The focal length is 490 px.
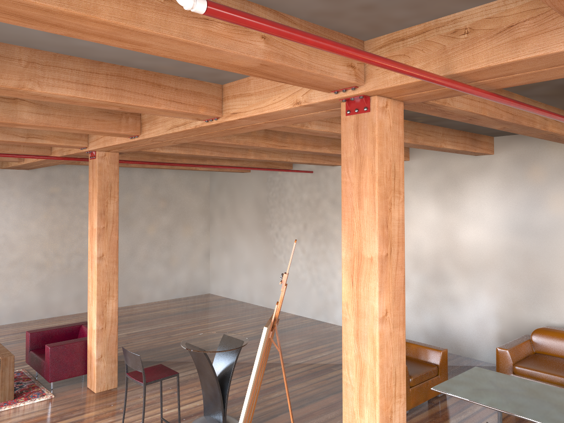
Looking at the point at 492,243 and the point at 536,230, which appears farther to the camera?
the point at 492,243

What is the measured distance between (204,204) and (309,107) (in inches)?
384

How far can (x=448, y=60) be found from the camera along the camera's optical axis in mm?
2517

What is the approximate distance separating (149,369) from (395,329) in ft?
9.81

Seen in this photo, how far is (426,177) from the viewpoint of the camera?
8.17 m

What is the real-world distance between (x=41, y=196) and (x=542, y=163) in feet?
30.5

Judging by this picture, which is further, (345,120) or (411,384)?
(411,384)

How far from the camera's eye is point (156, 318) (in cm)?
1013

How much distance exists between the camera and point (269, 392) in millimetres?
6210

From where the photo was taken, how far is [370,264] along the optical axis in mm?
3003

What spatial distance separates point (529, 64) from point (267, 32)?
1386mm

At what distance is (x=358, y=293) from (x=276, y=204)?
312 inches

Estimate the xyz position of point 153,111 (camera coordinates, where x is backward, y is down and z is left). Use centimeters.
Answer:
(-375, -59, 99)

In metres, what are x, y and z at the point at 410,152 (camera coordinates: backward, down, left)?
(-8.40, -0.63, -2.21)

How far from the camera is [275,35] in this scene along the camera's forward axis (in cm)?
171

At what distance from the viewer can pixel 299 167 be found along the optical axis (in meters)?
10.4

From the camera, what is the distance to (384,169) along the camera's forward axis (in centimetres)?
303

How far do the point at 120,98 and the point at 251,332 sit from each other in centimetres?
652

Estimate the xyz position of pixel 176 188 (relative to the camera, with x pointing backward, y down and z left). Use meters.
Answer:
(-12.29, -0.02, 2.66)

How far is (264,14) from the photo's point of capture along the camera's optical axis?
239 cm

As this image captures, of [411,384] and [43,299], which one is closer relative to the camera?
[411,384]

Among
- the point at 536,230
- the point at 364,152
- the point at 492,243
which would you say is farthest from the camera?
the point at 492,243

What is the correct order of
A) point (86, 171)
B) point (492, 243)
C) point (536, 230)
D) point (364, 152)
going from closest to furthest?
1. point (364, 152)
2. point (536, 230)
3. point (492, 243)
4. point (86, 171)
